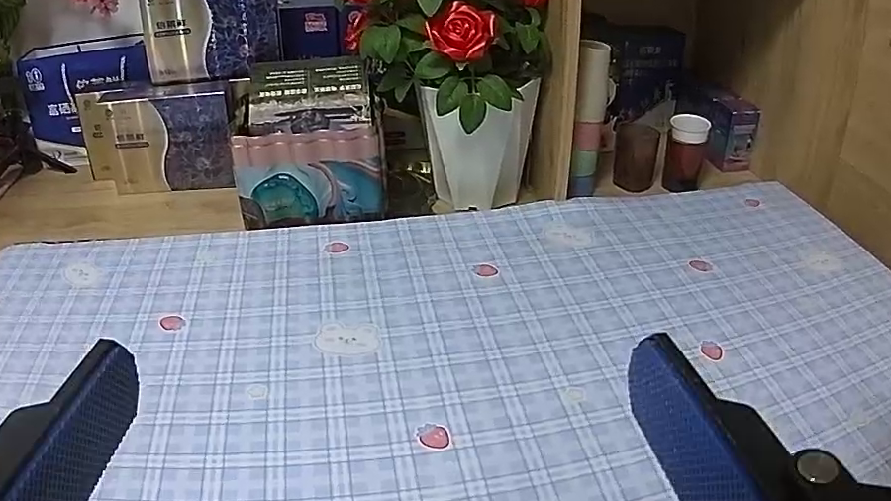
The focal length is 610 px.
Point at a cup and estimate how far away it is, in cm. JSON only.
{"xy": [687, 131], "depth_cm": 85.2}
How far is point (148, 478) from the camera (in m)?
0.426
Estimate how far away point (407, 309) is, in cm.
63.3
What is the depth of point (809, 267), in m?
0.638
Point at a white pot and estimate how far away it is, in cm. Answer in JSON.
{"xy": [478, 166], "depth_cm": 82.5}
